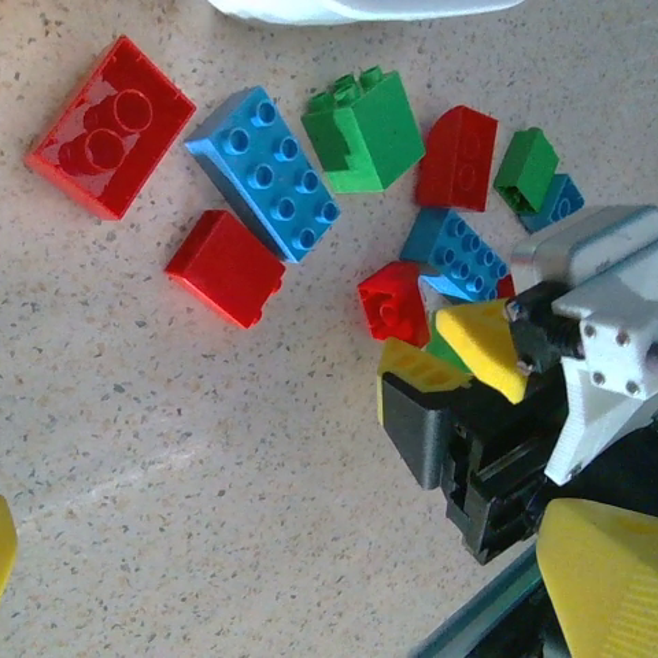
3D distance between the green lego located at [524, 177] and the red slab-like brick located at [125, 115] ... 24.3 centimetres
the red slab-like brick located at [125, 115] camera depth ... 16.9 centimetres
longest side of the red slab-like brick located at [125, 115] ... 4.9 centimetres
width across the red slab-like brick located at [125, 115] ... 3.2 centimetres
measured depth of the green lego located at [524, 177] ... 31.1 centimetres
